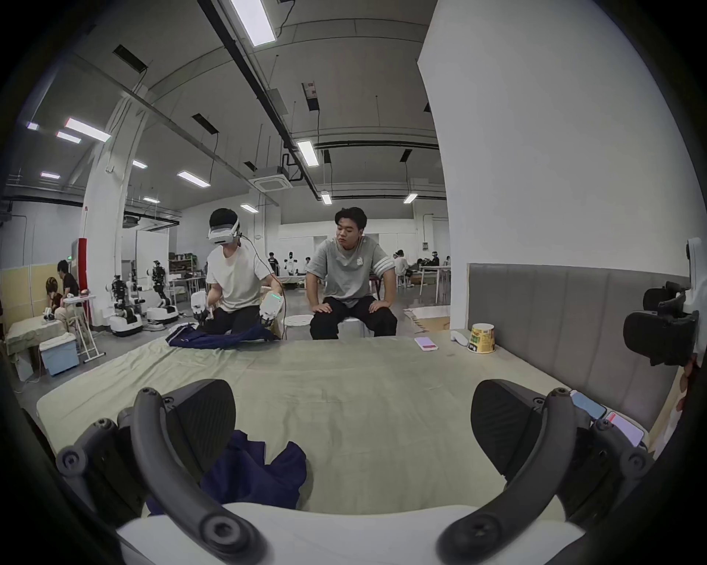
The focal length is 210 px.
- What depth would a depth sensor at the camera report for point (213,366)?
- 2 ft
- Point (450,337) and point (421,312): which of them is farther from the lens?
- Point (421,312)
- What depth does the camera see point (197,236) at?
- 24 ft
